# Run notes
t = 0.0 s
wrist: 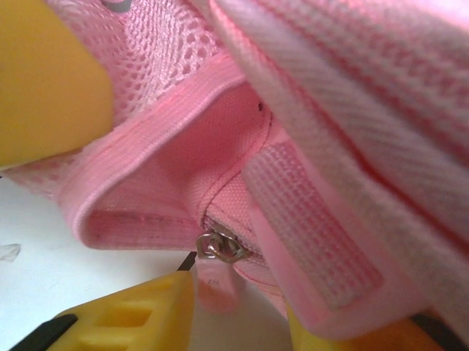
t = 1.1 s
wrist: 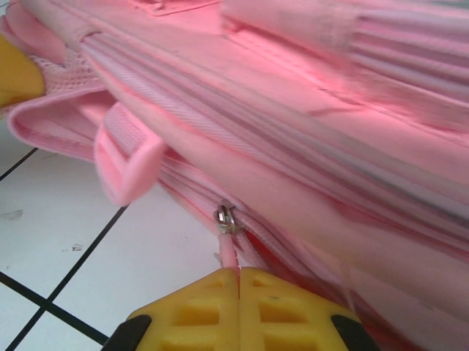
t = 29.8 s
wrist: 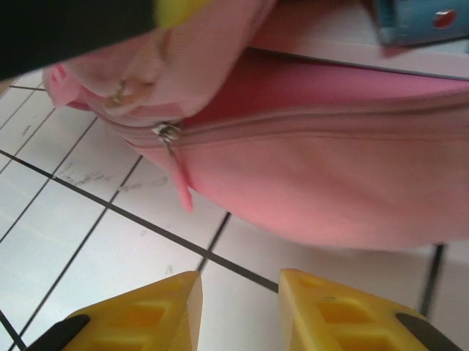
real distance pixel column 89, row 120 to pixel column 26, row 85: 9.3 inches
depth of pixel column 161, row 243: 7.0 inches
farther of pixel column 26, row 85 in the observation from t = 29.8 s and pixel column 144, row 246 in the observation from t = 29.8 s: pixel column 26, row 85 in the observation from t = 29.8 s
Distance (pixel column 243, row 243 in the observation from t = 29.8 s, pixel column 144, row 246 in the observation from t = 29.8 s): 2.7 inches
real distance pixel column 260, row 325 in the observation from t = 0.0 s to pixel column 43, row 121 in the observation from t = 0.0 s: 3.6 inches
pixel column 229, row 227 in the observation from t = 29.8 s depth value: 6.4 inches
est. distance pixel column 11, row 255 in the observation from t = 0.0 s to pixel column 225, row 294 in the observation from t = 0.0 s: 3.4 inches
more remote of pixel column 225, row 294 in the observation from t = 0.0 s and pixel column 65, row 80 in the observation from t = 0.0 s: pixel column 225, row 294 in the observation from t = 0.0 s
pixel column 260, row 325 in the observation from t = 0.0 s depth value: 4.0 inches
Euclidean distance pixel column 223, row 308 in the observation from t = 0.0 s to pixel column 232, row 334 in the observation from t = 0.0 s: 0.4 inches
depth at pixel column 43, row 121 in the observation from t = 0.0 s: 1.7 inches
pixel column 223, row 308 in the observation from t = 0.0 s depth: 4.0 inches
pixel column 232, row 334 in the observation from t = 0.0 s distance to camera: 3.9 inches
